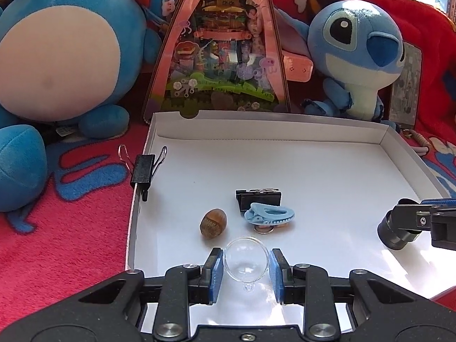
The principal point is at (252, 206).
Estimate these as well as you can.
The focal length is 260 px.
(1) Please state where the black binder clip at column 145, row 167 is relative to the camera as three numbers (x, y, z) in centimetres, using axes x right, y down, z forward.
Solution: [-7.6, -1.8, 18.4]
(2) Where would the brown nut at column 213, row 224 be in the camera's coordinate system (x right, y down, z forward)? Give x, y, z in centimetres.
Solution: [-2.4, 2.3, 18.1]
